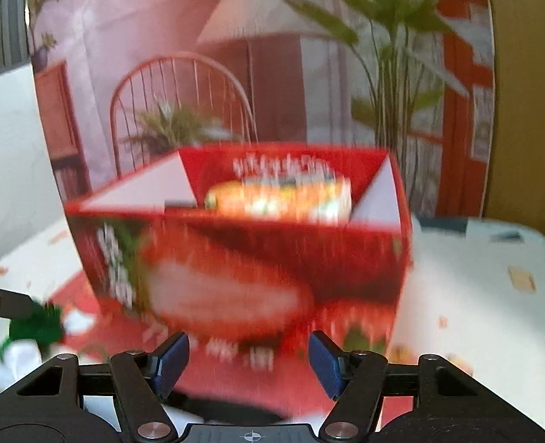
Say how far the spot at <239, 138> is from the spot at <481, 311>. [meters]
0.586 m
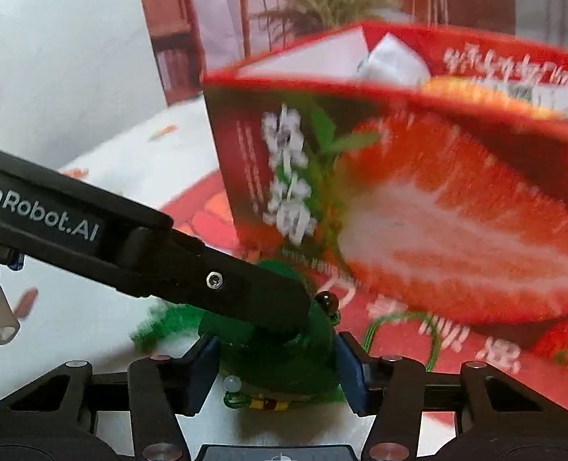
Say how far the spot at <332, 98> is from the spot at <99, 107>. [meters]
1.193 m
